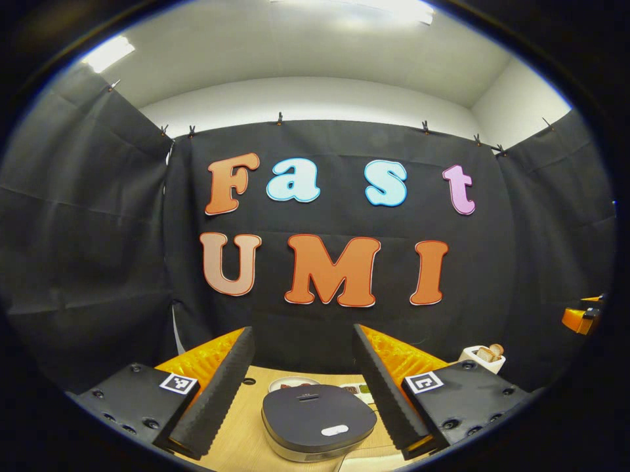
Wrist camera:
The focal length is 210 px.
Is the spot at pixel (438, 354) more than 0.5 meters from where the picture was taken?
Answer:
yes
Tell me how far into the scene the spot at pixel (149, 230) sits, measured from the camera. No need to be exact.
Answer:
0.81 meters
How far does the spot at pixel (250, 372) lie from the point of view of this shot? No need to be exact.
Answer:
0.71 meters
Distance of the spot at pixel (323, 369) from the lens? No need to be exact.
Answer:
0.78 meters
